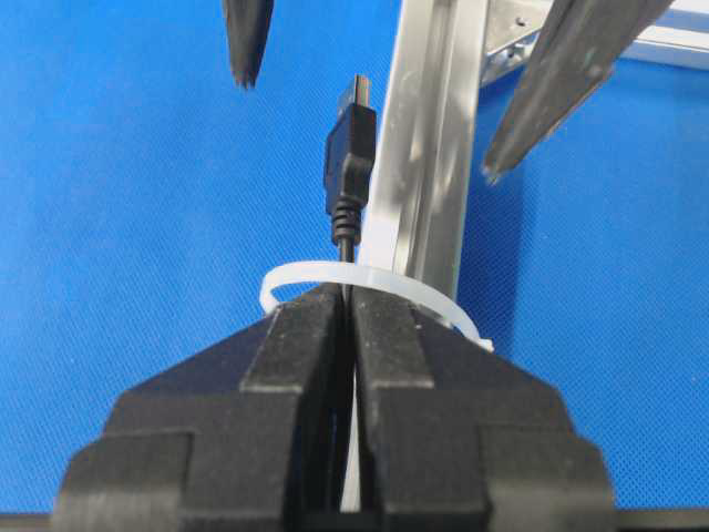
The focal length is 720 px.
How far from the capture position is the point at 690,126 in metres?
0.263

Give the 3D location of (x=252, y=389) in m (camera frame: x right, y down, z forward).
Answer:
(-0.013, 0.015, 0.092)

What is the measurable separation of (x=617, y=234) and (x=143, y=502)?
0.208 m

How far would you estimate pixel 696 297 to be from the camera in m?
0.235

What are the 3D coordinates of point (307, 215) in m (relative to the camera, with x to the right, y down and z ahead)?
(-0.014, -0.020, 0.243)

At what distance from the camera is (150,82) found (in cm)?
26.4

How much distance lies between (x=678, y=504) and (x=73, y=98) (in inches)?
9.45

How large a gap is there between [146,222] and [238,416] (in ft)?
0.550

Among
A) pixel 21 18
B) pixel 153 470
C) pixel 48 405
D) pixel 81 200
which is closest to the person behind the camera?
pixel 153 470

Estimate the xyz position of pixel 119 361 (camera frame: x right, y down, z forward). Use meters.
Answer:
(-0.070, 0.026, 0.219)

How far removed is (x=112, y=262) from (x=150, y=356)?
35 millimetres

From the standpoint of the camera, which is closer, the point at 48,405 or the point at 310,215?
the point at 48,405

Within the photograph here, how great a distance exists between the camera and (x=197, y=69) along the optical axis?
0.878ft

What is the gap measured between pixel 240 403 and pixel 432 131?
0.158 m

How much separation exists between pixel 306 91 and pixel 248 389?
191 millimetres

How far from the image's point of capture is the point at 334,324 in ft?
0.431

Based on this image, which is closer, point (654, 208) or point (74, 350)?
point (74, 350)

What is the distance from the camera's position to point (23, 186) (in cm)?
24.4

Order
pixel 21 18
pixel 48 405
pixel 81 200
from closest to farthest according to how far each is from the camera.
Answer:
pixel 48 405 < pixel 81 200 < pixel 21 18

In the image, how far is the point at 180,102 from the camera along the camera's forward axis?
261 mm

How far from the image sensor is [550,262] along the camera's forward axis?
0.238 meters

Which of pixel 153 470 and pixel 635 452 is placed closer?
pixel 153 470

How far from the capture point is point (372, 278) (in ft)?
0.472
